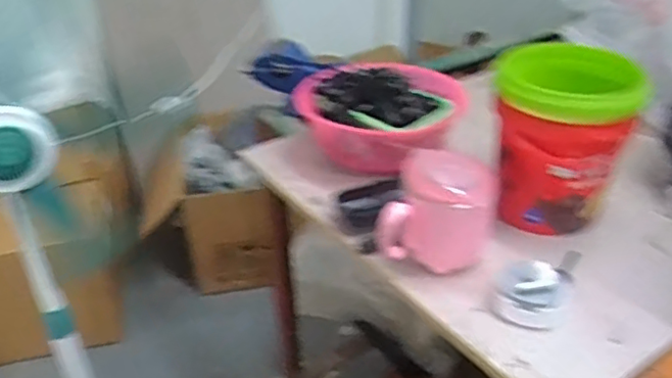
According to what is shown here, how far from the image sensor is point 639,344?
508mm

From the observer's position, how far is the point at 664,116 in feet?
2.487

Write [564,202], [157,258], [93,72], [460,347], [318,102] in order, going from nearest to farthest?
1. [460,347]
2. [564,202]
3. [318,102]
4. [157,258]
5. [93,72]

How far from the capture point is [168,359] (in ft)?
5.249

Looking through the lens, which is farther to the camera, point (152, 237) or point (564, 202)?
point (152, 237)

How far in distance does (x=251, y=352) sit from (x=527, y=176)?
119.0cm

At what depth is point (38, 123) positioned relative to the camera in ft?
2.464

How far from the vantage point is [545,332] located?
51.4 centimetres

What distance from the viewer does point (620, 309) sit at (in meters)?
0.545

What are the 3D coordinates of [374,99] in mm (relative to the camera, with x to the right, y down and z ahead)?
(45, -106, 751)

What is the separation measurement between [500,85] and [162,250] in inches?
49.49

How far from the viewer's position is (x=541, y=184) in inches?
24.12

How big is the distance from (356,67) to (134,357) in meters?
1.100

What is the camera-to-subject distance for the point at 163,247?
166.8 centimetres

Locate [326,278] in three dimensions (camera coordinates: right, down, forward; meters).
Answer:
(-0.018, 0.167, 1.185)

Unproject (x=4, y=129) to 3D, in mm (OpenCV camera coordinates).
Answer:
(-381, -69, 728)

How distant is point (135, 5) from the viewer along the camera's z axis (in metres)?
1.904

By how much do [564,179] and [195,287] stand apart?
1269 mm

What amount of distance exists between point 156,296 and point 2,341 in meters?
0.369

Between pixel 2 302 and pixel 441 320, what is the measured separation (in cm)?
131.2

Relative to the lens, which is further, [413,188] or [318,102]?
[318,102]

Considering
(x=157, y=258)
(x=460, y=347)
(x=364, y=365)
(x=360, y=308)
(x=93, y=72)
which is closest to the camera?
(x=460, y=347)

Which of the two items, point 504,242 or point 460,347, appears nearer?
point 460,347
